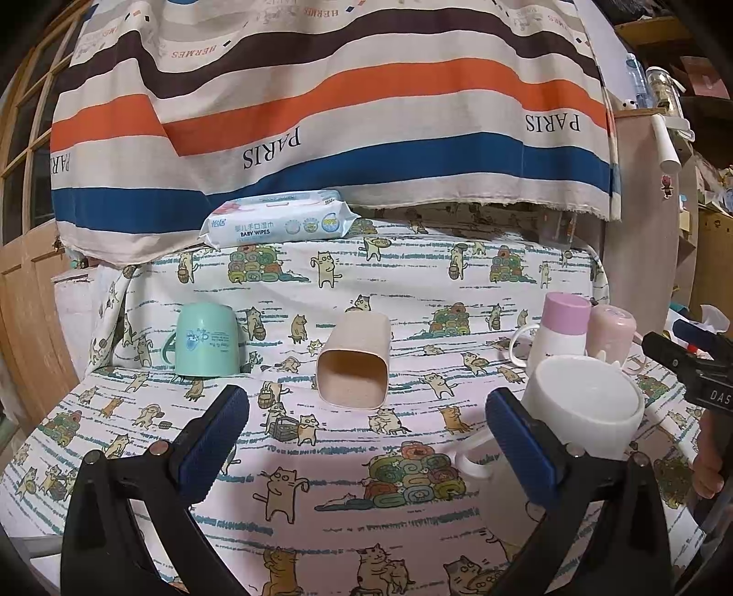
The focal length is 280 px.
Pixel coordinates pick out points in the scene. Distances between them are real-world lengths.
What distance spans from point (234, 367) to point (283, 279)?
0.134 meters

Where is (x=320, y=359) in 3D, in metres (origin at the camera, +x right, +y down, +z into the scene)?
(-0.042, 0.050, 0.258)

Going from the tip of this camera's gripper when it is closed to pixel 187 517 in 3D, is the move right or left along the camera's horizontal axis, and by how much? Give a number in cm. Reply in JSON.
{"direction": "left", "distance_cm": 4.4}

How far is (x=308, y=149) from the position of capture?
39.0 cm

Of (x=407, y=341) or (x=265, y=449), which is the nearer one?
(x=265, y=449)

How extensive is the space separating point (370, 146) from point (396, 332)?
0.292 meters

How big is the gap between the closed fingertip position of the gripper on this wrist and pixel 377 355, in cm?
11.9

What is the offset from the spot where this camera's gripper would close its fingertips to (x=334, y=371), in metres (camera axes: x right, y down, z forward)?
(-0.032, 0.035, 0.168)

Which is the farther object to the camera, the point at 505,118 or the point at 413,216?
the point at 413,216

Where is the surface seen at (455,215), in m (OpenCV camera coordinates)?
(0.191, -0.191, 0.549)

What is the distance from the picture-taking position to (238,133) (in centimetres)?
34.8

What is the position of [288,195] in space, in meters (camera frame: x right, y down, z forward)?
(-0.112, -0.163, 0.382)

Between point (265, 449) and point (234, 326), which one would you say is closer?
point (265, 449)

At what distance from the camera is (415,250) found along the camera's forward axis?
0.393 meters

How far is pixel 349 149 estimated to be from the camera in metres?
0.389

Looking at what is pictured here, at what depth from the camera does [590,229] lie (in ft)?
1.568

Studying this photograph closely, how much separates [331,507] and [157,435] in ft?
0.609

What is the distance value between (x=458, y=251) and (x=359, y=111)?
10.53 inches

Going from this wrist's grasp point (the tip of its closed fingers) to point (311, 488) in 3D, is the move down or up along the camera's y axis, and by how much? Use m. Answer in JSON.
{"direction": "down", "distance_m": 0.100}

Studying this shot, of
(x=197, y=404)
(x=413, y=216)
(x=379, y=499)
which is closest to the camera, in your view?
(x=379, y=499)

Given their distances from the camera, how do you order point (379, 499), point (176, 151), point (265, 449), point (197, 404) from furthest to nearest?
point (176, 151) → point (197, 404) → point (265, 449) → point (379, 499)

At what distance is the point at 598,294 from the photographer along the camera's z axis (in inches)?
18.88

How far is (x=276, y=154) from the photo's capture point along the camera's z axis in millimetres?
397

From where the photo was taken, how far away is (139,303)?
0.319 metres

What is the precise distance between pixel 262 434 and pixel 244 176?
393 millimetres

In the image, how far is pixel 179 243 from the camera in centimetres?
34.8

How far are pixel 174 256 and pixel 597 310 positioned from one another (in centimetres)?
60.2
